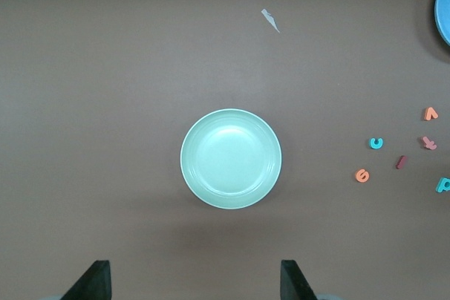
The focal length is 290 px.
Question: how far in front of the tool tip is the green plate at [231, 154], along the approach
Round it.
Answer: Roughly 42 cm ahead of the tips.

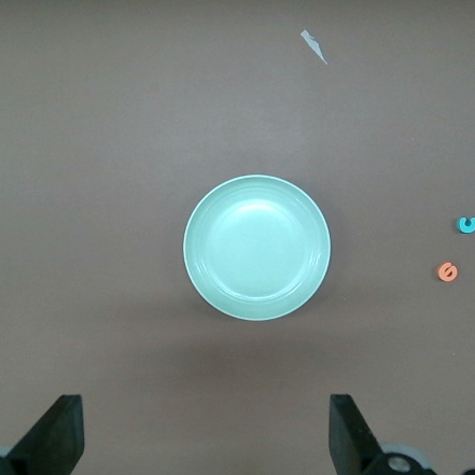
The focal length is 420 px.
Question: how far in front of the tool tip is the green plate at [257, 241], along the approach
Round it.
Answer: Roughly 42 cm ahead of the tips.

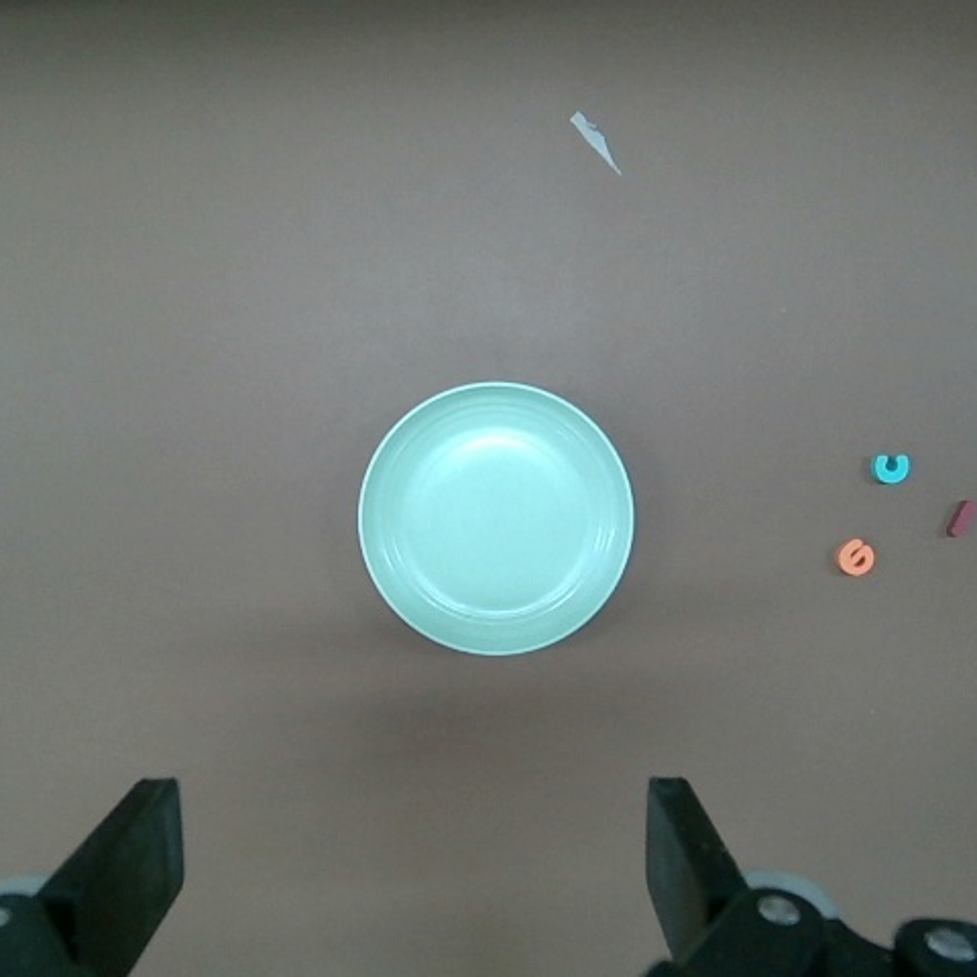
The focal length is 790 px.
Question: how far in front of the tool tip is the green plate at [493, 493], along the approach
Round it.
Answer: Roughly 42 cm ahead of the tips.

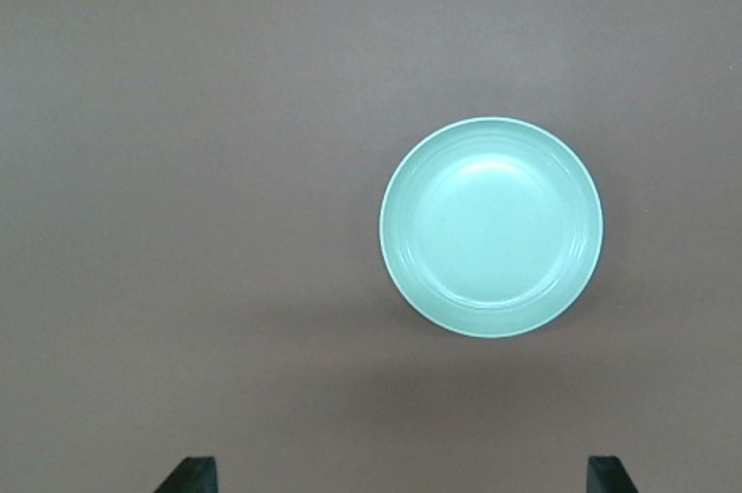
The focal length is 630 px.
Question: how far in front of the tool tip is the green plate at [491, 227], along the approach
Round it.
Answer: Roughly 41 cm ahead of the tips.

